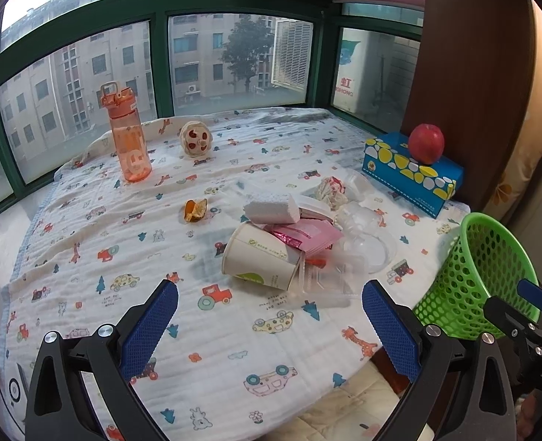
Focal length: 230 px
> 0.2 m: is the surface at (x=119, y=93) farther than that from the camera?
yes
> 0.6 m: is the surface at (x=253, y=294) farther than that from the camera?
no
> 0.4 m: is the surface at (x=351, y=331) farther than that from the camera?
no
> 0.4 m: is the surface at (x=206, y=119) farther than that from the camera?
yes
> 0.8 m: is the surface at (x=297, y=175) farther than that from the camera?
no
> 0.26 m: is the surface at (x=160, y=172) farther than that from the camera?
yes
